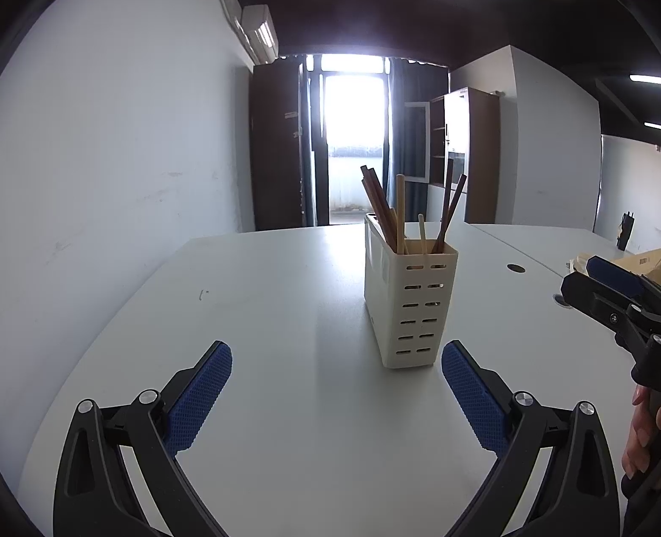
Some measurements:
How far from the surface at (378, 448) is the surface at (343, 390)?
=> 0.10 m
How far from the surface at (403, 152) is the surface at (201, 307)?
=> 3.02 m
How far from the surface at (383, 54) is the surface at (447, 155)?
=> 1.49 m
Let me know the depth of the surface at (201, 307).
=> 0.53 m
